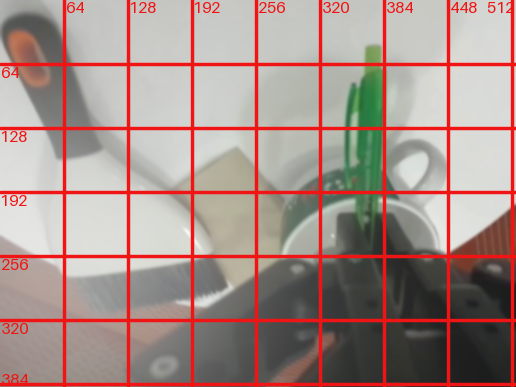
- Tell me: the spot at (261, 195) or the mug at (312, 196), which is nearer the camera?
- The mug at (312, 196)
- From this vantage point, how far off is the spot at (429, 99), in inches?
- 12.7 inches
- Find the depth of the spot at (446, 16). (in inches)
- 11.4 inches
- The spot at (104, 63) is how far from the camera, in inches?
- 12.5 inches
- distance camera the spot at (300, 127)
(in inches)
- 13.4 inches
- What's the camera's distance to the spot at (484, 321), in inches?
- 3.4 inches
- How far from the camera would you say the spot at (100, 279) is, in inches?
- 15.6 inches
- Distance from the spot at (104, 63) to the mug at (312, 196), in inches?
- 7.2 inches
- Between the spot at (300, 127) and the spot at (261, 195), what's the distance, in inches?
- 2.9 inches
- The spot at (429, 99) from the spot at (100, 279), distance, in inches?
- 13.2 inches
